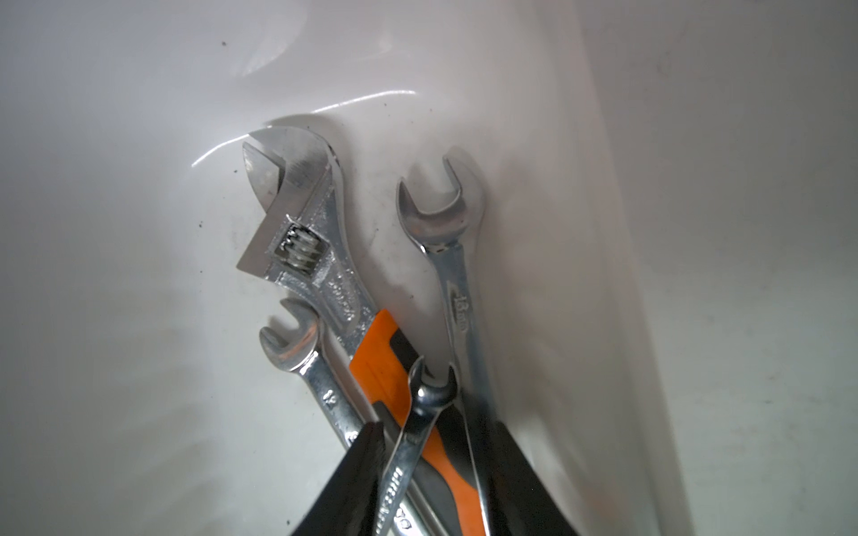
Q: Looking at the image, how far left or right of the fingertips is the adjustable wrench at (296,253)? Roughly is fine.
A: About 0.05 meters to the left.
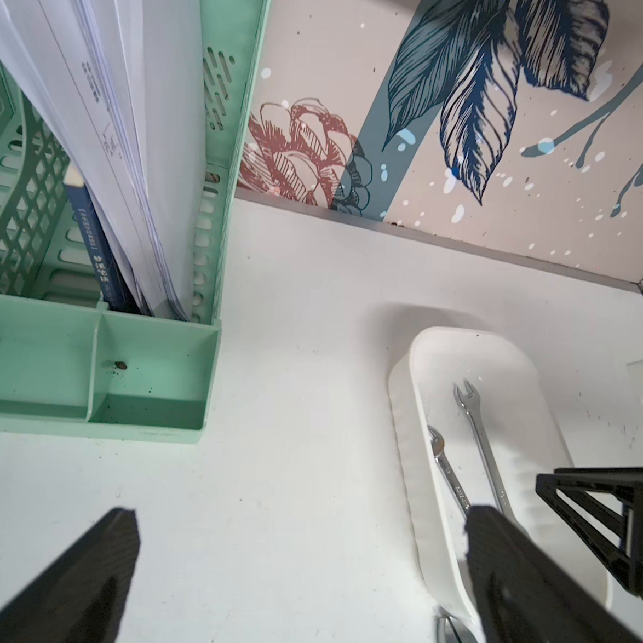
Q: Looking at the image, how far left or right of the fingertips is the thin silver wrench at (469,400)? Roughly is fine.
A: About 0.19 meters to the right.
